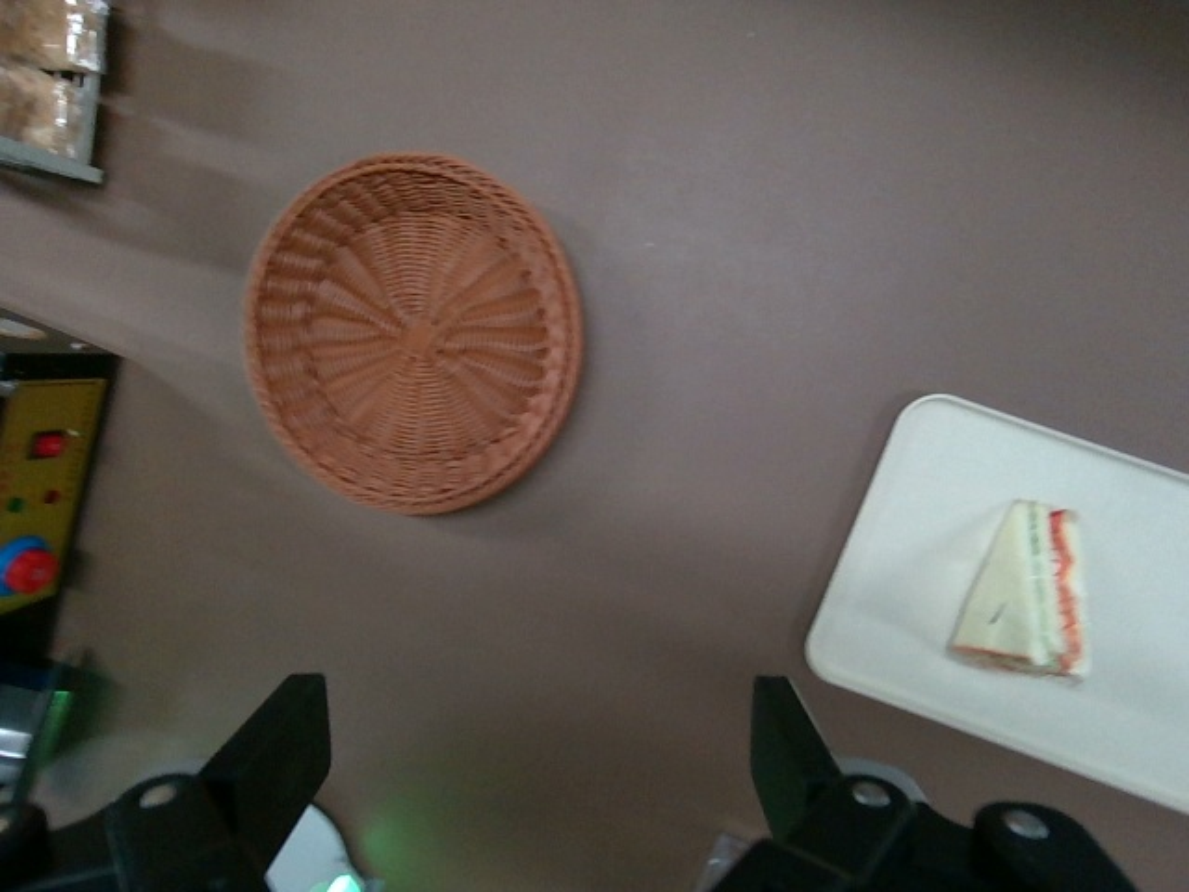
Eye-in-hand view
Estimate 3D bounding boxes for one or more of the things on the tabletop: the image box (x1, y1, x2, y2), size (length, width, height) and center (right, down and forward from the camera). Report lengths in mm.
1. brown wicker basket: [245, 154, 583, 515], [284, 283, 53], [-153, -91, 619] mm

